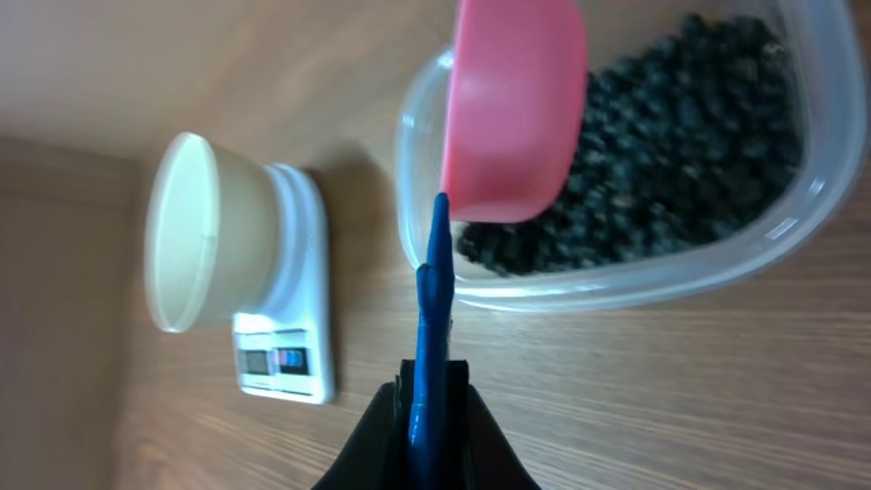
Straight-line range from the fingertips to the pink scoop at (519, 76): 0.086 m.
Horizontally, the bowl at (811, 22) is offset from the gripper to the right.
The range from the camera to the bowl at (811, 22) is 0.109 m.
In the wrist camera image, the vertical offset of the bowl at (811, 22) from the gripper's pointing line is 0.076 m up.
